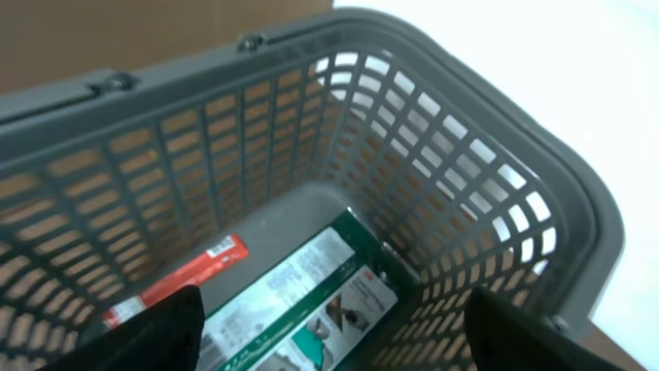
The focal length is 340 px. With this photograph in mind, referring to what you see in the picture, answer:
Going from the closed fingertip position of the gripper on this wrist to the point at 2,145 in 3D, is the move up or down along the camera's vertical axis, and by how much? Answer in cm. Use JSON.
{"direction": "up", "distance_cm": 5.5}

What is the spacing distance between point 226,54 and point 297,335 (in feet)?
0.97

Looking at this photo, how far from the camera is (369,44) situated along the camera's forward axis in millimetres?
326

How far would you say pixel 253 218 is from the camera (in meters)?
0.44

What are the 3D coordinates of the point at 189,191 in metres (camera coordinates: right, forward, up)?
(-0.134, 0.315, -0.005)

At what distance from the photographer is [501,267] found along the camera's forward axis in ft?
1.02

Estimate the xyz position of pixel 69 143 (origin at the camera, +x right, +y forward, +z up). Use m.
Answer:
(-0.157, 0.198, 0.025)

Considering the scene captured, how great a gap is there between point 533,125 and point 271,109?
0.749 ft

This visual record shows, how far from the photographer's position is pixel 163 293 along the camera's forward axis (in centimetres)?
36.6

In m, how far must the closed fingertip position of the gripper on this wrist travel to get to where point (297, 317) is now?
0.31

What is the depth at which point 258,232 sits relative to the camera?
0.44 metres

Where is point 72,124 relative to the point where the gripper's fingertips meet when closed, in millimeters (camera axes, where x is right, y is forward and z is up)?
(-150, 97, 70)

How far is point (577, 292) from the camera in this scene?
0.20m

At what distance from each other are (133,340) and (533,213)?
1.003 feet

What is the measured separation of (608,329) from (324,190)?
48.5cm

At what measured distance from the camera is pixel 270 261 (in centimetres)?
42.3

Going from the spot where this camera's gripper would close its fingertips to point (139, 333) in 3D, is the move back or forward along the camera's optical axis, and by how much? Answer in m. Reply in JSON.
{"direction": "back", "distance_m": 0.029}

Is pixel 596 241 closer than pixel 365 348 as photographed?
Yes

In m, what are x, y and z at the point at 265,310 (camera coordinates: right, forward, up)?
(-0.076, 0.380, -0.142)

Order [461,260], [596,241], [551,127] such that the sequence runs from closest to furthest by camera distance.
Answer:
[596,241] → [461,260] → [551,127]

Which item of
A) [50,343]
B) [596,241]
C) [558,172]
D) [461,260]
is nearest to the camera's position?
[596,241]

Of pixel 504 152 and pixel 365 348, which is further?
pixel 365 348

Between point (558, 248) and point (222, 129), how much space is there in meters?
0.29

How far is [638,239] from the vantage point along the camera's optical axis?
0.42 meters

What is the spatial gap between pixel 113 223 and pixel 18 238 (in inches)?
2.42

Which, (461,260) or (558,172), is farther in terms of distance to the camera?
(461,260)

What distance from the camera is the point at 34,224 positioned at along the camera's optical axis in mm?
221
